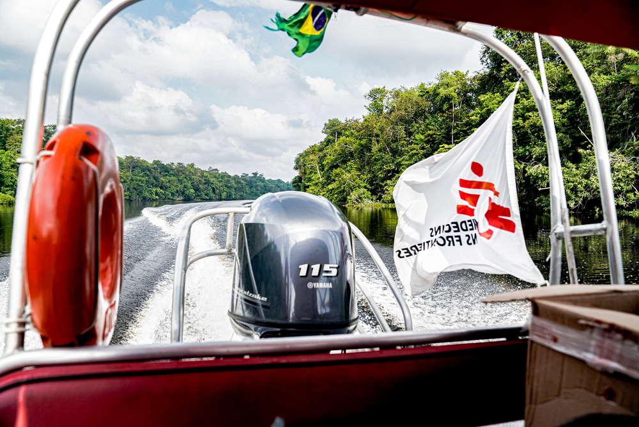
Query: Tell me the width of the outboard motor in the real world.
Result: About 1.4 feet
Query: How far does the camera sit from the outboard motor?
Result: About 5.6 feet
